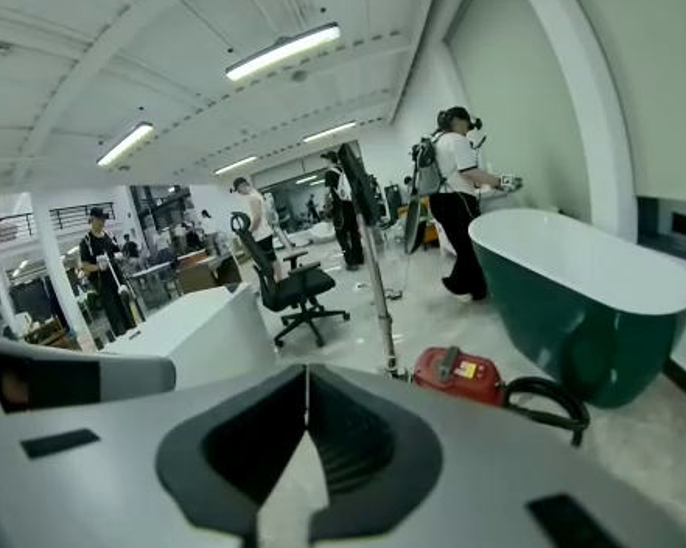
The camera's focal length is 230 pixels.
Query: In terms of depth, which comes first from the camera: pixel (x=218, y=324) or the red vacuum canister @ (x=462, y=375)?
A: pixel (x=218, y=324)
B: the red vacuum canister @ (x=462, y=375)
Result: B
Query: Between pixel (x=184, y=98) and the red vacuum canister @ (x=462, y=375), what's the distance?
A: 23.0 feet
B: 12.2 feet
C: 6.4 feet
D: 43.5 feet
Result: B
Query: How far back from the lens is pixel (x=509, y=150)?
A: 5.9 feet
B: 3.3 feet
C: 1.8 feet
D: 1.0 feet
Result: A
Query: Tell me how far into the scene pixel (x=363, y=302) sits, measured from the camera.
A: 7.4 feet
B: 4.4 feet
C: 12.2 feet
Result: A
Query: What is the distance between the camera and pixel (x=492, y=98)?
A: 11.2 feet
B: 5.6 feet
Result: B
Query: So how much further back is pixel (x=184, y=98) than pixel (x=245, y=47), then?
A: 5.0 feet
B: 1.5 feet
C: 0.8 feet
D: 2.7 feet
Result: B
